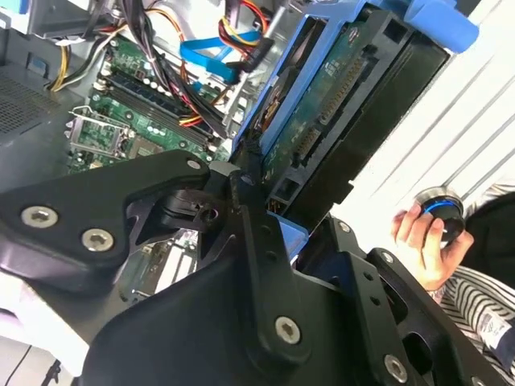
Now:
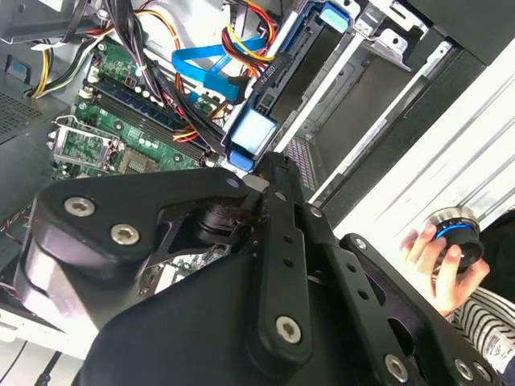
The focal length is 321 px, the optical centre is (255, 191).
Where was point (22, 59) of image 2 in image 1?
[42, 56]
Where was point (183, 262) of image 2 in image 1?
[188, 243]
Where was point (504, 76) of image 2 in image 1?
[478, 63]
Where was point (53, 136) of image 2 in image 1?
[70, 125]
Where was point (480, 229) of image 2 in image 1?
[464, 207]
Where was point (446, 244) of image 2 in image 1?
[431, 219]
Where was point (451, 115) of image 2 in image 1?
[432, 99]
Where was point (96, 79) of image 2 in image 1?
[109, 72]
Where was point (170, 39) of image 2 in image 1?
[175, 34]
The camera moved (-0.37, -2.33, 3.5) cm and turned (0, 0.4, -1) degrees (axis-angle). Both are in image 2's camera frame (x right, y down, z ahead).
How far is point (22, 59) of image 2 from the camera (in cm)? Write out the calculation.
Same point in image 1: (42, 56)
Lens distortion: small
With the camera's turn undone = (42, 56) rotated by (0, -0.4, 1) degrees = (41, 52)
Shift in x = 41 − 22 = 19 px
Pixels from centre = 41 − 255 = -214 px
Depth = (focal length × move right − pixels from centre × move ahead) ÷ shift = (321 × (-0.37) − (-214) × 3.5) ÷ 19 = (-118.77 − (-749)) ÷ 19 = 630.23 ÷ 19 = 33.2 cm
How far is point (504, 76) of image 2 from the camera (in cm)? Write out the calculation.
Same point in image 1: (478, 63)
Lens distortion: small
With the camera's turn undone = (478, 63) rotated by (0, -0.4, 1) degrees = (477, 67)
Shift in x = 477 − 504 = -27 px
Pixels from centre = 477 − 255 = 222 px
Depth = (focal length × move right − pixels from centre × move ahead) ÷ shift = (321 × (-0.37) − 222 × 3.5) ÷ (-27) = (-118.77 − 777) ÷ (-27) = -895.77 ÷ (-27) = 33.2 cm
